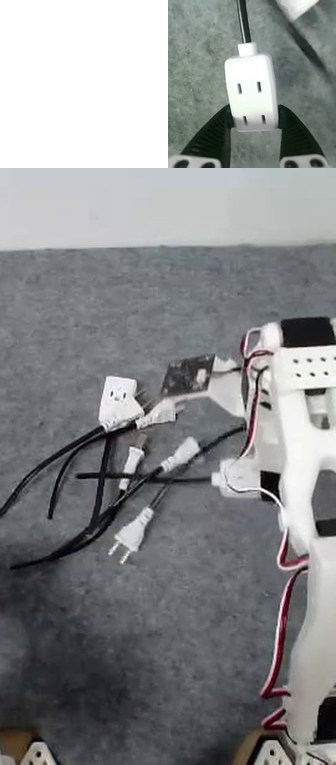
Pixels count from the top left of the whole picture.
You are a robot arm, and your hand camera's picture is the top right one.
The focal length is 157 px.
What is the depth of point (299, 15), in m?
0.124
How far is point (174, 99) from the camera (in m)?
0.185
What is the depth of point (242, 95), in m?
0.107
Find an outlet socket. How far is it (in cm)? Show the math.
Location: (250, 87)
Endpoints: (247, 56), (256, 131)
Span in the image = sqrt((256 - 247)^2 + (131 - 56)^2) = 76 px
Actual span ≈ 5.3 cm
Distance = focal length * actual span / span in the image = 157 * 5.3 / 76 = 10.9 cm
